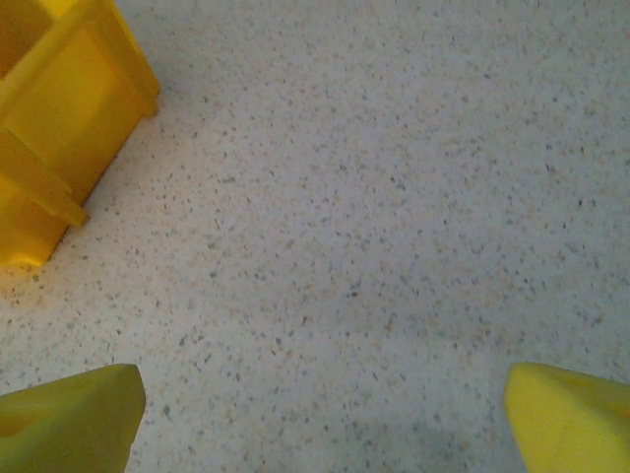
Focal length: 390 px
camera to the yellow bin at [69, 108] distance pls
~20.6 cm.
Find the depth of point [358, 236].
~20.6 cm.
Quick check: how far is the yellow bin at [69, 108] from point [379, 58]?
~19.7 cm.
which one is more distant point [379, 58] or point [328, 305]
Point [379, 58].
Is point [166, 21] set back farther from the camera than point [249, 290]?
Yes.
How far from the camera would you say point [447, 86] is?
~25.1 cm.
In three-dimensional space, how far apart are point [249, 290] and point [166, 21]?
~25.2 cm.
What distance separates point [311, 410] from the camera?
~16.9 cm.
